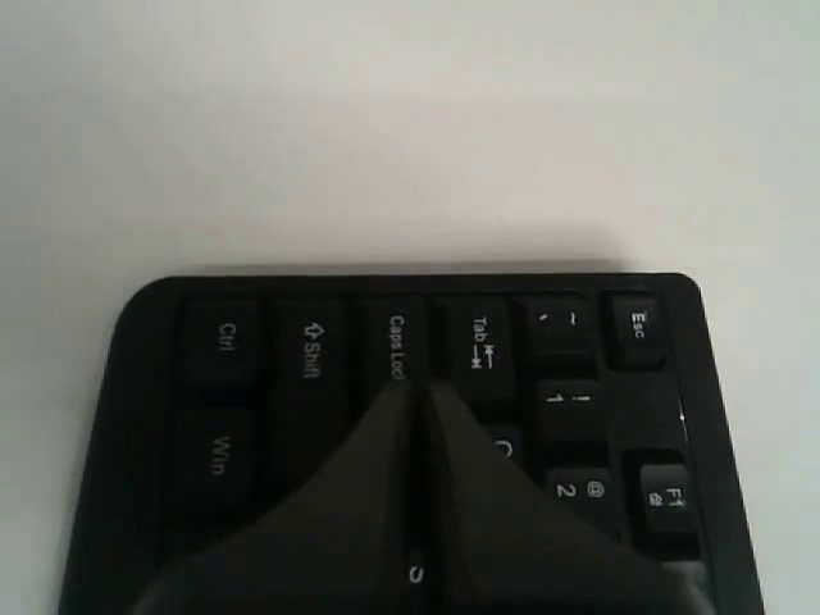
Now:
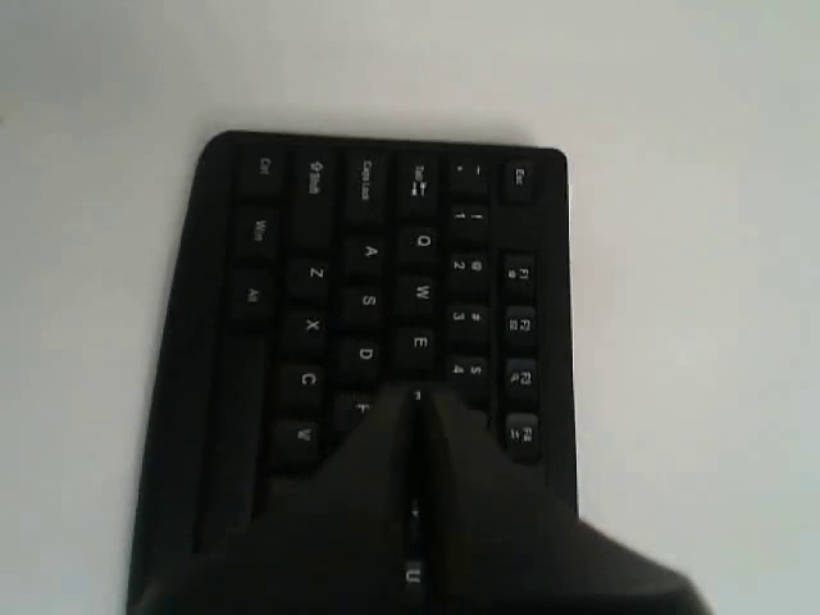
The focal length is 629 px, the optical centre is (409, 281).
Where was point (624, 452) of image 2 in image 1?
out of view
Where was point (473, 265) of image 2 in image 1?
[588, 486]
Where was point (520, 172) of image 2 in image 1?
[639, 318]
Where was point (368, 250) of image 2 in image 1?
hidden
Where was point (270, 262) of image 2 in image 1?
[242, 508]
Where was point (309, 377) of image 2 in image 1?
out of view
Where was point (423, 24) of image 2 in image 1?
[452, 97]
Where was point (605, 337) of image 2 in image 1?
[784, 567]
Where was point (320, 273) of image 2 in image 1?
hidden
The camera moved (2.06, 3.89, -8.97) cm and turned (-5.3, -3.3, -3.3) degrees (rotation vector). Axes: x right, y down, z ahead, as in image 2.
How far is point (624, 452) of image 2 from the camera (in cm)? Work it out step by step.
In image 1: out of view, so can't triangulate
Estimated depth: about 23.5 cm
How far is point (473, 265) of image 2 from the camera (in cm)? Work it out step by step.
In image 1: (588, 486)
Lens distortion: small
Without the rotation = (588, 486) rotated by (5.3, 3.3, 3.3) degrees = (612, 437)
Shift in y = 437 - 265 = 172 px
Pixels from centre = 437 - 281 = 156 px
Depth = (focal length * move down - pixels from centre * move ahead) / shift = (629 * 3.89 - 156 * (-8.97)) / 172 = (2446.81 - (-1399.32)) / 172 = 3846.13 / 172 = 22.4 cm
